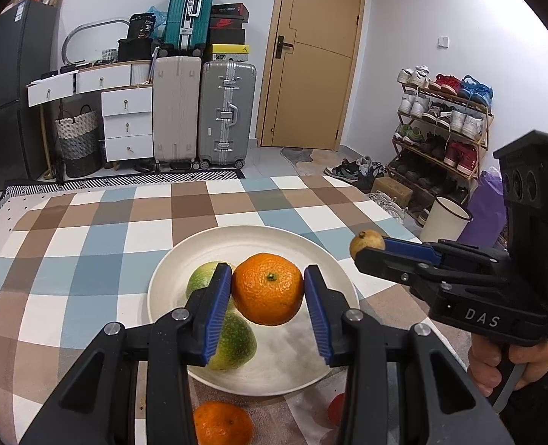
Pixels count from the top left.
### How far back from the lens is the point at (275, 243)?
That's 33.1 centimetres.

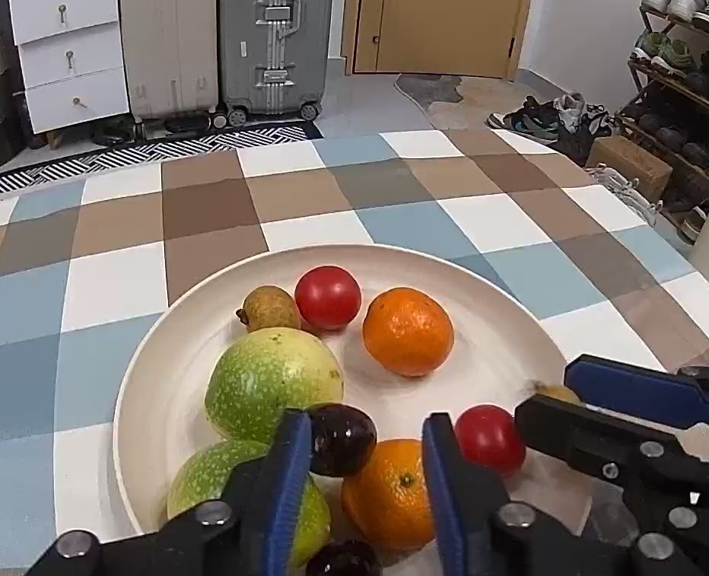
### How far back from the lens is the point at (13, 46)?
That's 128.6 centimetres.

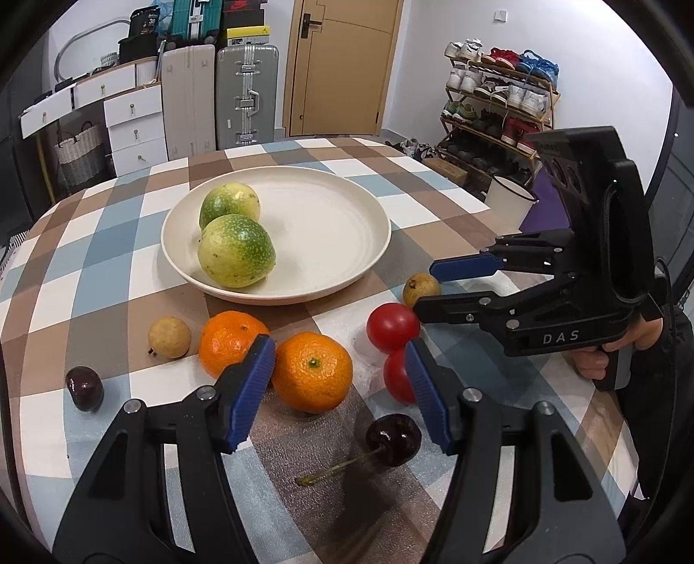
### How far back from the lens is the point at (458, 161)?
That's 164.9 centimetres.

